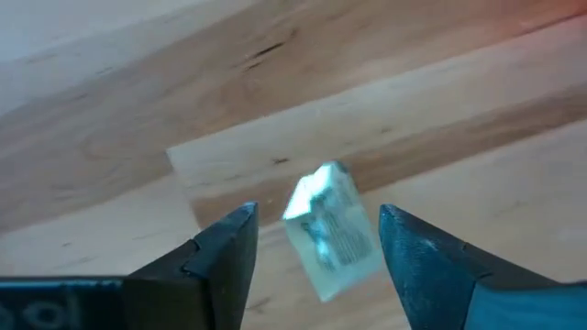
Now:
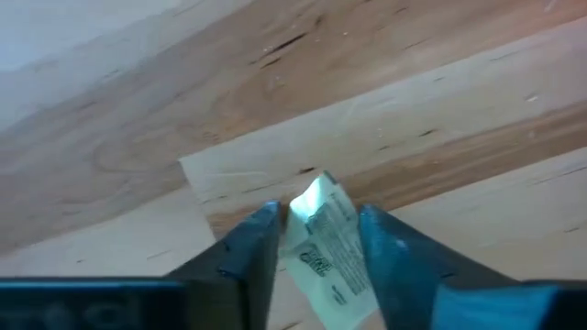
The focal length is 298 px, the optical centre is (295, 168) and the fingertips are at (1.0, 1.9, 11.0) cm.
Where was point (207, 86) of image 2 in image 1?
[194, 85]
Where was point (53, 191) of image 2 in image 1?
[45, 177]
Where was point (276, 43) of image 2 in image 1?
[256, 50]
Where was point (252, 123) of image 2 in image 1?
[234, 118]
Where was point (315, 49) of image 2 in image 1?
[291, 57]
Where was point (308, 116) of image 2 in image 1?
[284, 114]
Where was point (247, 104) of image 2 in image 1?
[230, 102]
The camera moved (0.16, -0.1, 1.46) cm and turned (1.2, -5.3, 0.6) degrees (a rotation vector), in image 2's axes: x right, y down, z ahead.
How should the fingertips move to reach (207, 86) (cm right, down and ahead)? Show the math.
Match in image 1: (194, 85)
Lens distortion: small
With the camera's turn undone = (194, 85) rotated by (-1.2, 5.3, -0.6) degrees = (224, 95)
Parallax in x = 224 - 207 = 17 px
Pixels from centre = 224 - 295 = -71 px
Depth = (focal length * move right - pixels from centre * move ahead) / parallax = (298 * 0.16 - (-71) * 1.46) / 17 = (47.68 - (-103.66)) / 17 = 151.34 / 17 = 8.9 cm
Right of the camera = (x - centre x) * depth / focal length = (207 - 295) * 8.9 / 298 = -2.6 cm
Down from the camera = (y - centre y) * depth / focal length = (86 - 168) * 8.9 / 298 = -2.4 cm
Offset = (right, down, depth) - fingertips = (-2.6, -2.4, 8.9) - (1.0, 1.9, 11.0) = (-3.6, -4.3, -2.1) cm
Is that point where the fingertips would close? no
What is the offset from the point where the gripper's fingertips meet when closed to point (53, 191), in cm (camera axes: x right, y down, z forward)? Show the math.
Match in image 1: (45, 177)
Lens distortion: small
With the camera's turn undone = (45, 177) rotated by (-1.2, 5.3, -0.6) degrees = (89, 185)
Parallax in x = 89 - 53 = 36 px
Pixels from centre = 89 - 295 = -206 px
Depth = (focal length * move right - pixels from centre * move ahead) / parallax = (298 * 0.16 - (-206) * 1.46) / 36 = (47.68 - (-300.76)) / 36 = 348.44 / 36 = 9.7 cm
Right of the camera = (x - centre x) * depth / focal length = (53 - 295) * 9.7 / 298 = -7.9 cm
Down from the camera = (y - centre y) * depth / focal length = (191 - 168) * 9.7 / 298 = 0.7 cm
Offset = (right, down, depth) - fingertips = (-7.9, 0.7, 9.7) - (1.0, 1.9, 11.0) = (-8.9, -1.2, -1.3) cm
Is that point where the fingertips would close? no
